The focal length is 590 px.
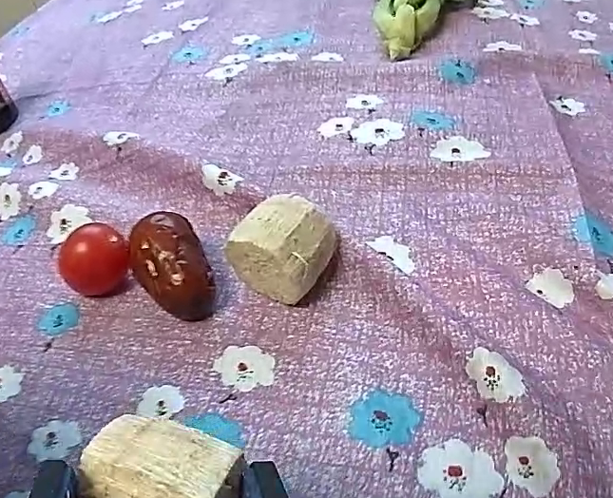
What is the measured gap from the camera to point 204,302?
214 mm

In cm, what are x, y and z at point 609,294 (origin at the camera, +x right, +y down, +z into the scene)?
(11.1, 1.2, 19.2)

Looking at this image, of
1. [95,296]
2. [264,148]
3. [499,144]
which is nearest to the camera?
[95,296]

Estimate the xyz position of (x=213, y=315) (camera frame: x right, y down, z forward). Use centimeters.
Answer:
(-3.6, 2.5, 22.3)

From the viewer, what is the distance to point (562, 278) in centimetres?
20.5

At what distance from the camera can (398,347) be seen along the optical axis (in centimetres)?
20.0

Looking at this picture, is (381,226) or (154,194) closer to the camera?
(381,226)

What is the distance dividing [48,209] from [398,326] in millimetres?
192

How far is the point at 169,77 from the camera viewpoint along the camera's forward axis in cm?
38.2

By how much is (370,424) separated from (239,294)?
3.07 inches

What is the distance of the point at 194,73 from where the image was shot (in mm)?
383

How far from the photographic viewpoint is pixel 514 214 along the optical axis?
0.23m

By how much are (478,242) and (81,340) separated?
16.5cm

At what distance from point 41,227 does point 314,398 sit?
181mm

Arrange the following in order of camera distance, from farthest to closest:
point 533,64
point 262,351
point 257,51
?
point 257,51 → point 533,64 → point 262,351

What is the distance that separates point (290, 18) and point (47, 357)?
32.5 cm

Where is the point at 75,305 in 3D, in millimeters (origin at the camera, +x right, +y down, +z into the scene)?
(-99, 24, 238)

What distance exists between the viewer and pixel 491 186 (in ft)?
0.82

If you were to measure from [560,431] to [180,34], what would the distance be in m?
0.41

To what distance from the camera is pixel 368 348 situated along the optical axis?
7.94 inches

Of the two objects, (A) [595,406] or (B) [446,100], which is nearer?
(A) [595,406]

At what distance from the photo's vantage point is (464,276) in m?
0.21

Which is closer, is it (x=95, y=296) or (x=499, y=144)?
(x=95, y=296)
